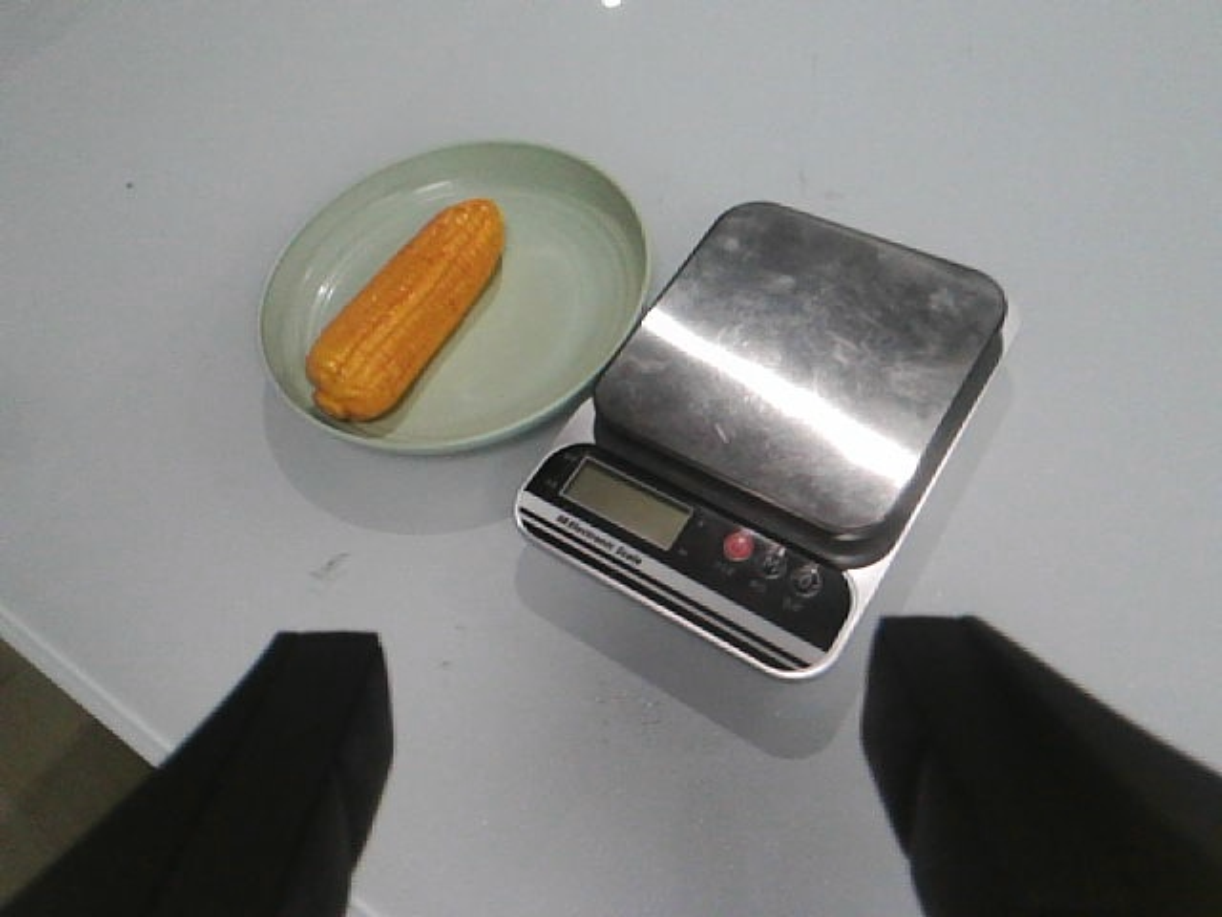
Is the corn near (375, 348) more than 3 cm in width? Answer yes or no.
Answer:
yes
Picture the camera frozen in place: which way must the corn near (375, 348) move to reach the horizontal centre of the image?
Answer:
right
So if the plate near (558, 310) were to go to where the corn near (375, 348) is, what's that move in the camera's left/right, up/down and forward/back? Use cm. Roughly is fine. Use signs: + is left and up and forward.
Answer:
(8, -2, -4)
